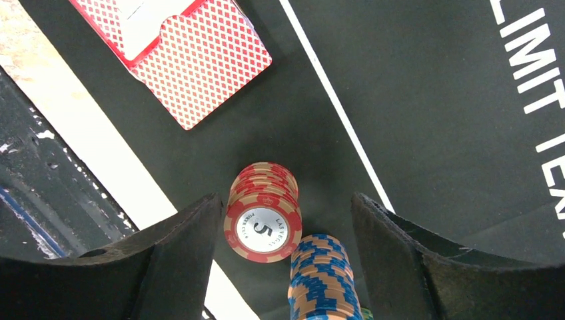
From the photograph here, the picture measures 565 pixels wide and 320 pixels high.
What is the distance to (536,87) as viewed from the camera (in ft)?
0.532

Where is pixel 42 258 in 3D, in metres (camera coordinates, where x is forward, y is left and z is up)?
(0.213, 0.183, -0.070)

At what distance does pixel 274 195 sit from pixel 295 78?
7.1 centimetres

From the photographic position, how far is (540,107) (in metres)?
0.166

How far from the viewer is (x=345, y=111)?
173mm

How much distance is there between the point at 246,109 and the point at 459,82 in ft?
0.407

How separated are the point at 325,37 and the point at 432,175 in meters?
0.108

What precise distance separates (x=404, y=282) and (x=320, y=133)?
0.363 feet

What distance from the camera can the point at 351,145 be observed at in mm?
180

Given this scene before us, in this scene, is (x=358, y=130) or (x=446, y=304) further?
(x=358, y=130)

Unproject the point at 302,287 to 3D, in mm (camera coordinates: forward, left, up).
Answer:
(164, -8, -70)

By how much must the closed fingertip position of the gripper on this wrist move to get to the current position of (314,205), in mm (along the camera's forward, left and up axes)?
(47, -20, -1)

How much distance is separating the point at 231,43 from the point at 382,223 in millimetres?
111

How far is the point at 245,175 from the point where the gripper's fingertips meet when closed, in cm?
3.7

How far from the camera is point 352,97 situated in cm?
17.0

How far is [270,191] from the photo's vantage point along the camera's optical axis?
0.146m

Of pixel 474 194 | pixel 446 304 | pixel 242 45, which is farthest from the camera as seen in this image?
pixel 474 194

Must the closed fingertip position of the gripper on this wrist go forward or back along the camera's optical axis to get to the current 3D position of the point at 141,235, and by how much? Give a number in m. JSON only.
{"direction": "back", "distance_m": 0.059}

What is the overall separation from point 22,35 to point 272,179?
16.9 centimetres

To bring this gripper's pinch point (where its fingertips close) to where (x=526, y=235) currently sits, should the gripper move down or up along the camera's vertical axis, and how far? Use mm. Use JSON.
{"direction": "down", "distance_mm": 22}

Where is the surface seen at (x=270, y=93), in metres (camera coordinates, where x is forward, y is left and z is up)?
(0.172, 0.010, 0.042)

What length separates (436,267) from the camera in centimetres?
6.5

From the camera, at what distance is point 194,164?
0.190 meters

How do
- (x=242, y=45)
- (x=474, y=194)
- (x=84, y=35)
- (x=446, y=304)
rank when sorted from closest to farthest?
(x=446, y=304) → (x=242, y=45) → (x=84, y=35) → (x=474, y=194)

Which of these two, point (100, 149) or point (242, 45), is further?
point (100, 149)

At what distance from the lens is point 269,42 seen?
162mm

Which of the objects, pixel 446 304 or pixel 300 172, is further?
pixel 300 172
